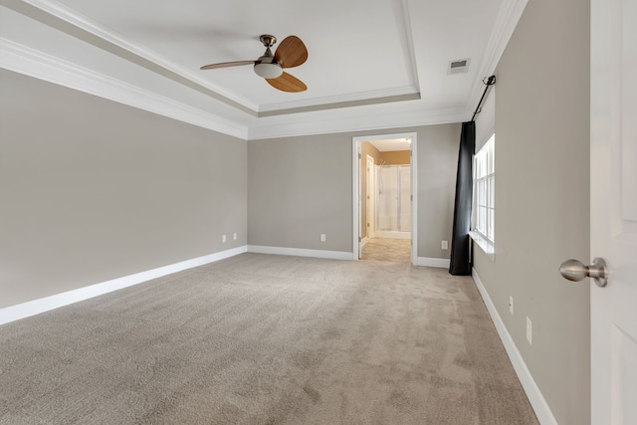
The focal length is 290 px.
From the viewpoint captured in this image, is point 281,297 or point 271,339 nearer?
point 271,339

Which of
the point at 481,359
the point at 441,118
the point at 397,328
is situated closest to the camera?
the point at 481,359

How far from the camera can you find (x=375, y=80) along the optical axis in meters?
3.63

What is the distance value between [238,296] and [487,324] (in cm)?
241

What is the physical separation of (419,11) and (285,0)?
3.26ft

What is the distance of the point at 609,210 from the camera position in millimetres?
662

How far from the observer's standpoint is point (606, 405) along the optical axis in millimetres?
663

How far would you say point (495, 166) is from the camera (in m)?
2.51

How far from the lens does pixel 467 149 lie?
152 inches

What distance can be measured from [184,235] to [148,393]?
2.99 metres

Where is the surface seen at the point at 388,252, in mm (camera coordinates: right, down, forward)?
(1374, 780, 5707)

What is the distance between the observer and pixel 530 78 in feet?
5.26

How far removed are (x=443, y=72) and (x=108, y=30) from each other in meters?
3.20

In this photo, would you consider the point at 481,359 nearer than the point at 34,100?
Yes

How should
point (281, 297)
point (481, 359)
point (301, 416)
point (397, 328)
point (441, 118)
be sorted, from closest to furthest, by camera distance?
point (301, 416)
point (481, 359)
point (397, 328)
point (281, 297)
point (441, 118)

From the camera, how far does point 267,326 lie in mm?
2441

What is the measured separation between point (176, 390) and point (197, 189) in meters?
3.38

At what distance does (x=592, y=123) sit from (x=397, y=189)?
23.9 ft

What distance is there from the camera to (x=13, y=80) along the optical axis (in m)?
2.58

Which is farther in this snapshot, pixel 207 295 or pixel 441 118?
pixel 441 118

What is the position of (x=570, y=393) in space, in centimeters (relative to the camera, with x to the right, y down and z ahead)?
(97, 69, 112)

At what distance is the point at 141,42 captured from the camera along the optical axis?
2.78 m

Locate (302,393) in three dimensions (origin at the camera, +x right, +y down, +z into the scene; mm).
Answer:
(-91, 1000, 1608)
